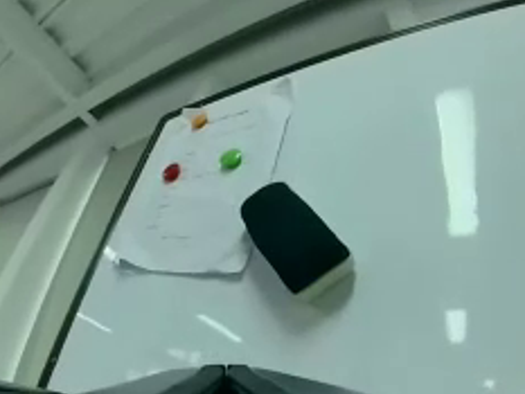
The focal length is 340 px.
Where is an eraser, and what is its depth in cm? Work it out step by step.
Pixel: (296, 233)
Edges: (266, 261), (321, 219)
Size in the image = √((321 - 266)² + (261 - 219)²) = 69 px
Physical size ≈ 5.4 cm
Depth = focal length · physical size / size in the image = 340 · 5.4 / 69 = 26.6 cm
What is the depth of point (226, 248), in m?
0.33
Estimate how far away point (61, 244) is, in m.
1.68
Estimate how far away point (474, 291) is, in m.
0.19
